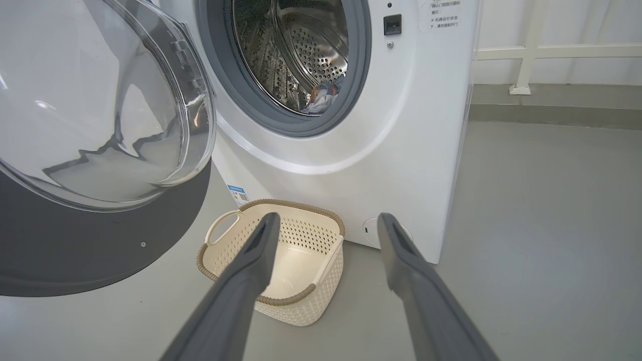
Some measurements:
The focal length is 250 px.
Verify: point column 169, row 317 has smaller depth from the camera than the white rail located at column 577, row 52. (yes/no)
Yes.
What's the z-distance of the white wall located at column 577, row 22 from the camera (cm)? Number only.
74.9
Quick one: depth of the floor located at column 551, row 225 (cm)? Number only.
54.9
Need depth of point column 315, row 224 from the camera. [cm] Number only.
56.5
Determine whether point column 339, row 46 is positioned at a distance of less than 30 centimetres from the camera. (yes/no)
No.
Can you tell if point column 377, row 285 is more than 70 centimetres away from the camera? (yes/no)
No.
